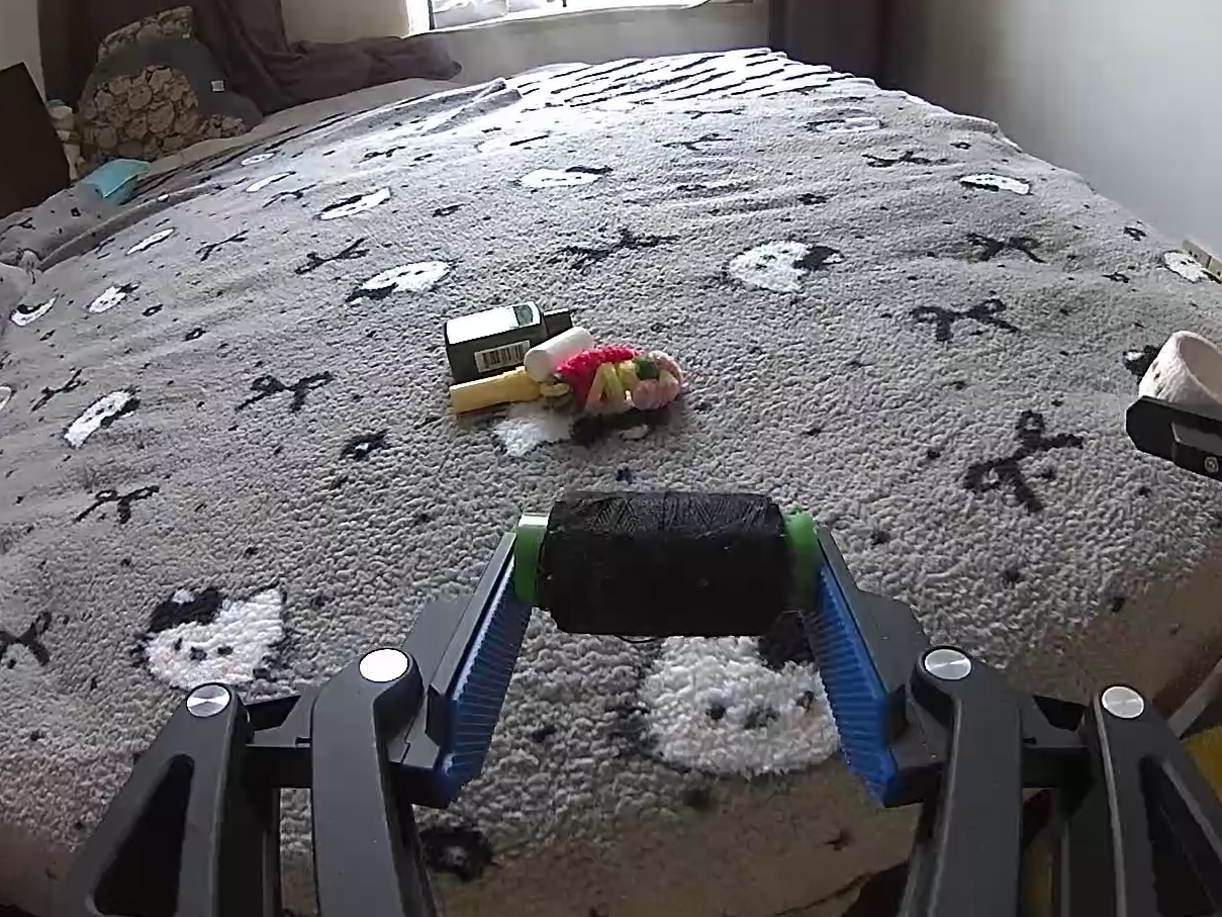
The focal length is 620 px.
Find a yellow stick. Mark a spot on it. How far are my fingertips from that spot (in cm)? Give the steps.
Where the fingertips would meet: at (668, 551), depth ≈ 13.1 cm
Yellow stick: at (487, 394), depth ≈ 35.4 cm
Forward = object depth − fingertip depth = 35.4 − 13.1 = 22.3 cm
Right of the fingertips ≈ -10.6 cm
Down from the fingertips ≈ -3.1 cm
Distance = √(forward² + right² + down²) = √(22.3² + (-10.6)² + (-3.1)²) = 24.9 cm
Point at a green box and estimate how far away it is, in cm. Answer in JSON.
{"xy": [505, 335], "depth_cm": 37.6}
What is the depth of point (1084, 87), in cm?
116.8
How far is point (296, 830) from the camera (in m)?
0.166
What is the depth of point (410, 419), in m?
0.351
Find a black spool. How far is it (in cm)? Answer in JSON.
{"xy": [664, 562], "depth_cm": 10.2}
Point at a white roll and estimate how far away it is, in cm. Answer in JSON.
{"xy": [558, 352], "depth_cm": 35.1}
